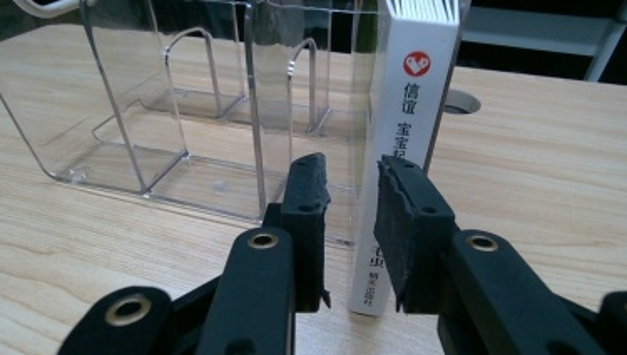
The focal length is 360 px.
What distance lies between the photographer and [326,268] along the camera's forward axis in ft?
0.627

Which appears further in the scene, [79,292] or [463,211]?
[463,211]

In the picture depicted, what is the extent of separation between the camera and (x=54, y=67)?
23.5cm

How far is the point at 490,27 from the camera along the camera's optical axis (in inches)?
57.18

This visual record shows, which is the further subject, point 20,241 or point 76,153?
point 76,153

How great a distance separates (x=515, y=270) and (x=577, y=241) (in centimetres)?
18.3

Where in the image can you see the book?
(403, 133)

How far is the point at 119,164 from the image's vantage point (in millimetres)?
259

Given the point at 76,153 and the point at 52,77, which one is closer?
the point at 52,77

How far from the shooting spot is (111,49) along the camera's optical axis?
0.589 feet

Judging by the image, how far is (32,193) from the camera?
9.41 inches

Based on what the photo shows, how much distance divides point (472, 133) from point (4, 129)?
0.379m

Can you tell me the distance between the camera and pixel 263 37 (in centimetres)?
15.6

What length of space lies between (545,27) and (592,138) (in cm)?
142.8

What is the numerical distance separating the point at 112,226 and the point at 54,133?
84 millimetres

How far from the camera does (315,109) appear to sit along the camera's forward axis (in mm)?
279

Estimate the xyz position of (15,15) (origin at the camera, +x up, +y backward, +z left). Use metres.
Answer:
(0.091, -0.208, 0.168)

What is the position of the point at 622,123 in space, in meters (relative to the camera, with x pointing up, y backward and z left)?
(0.046, -0.298, -0.262)
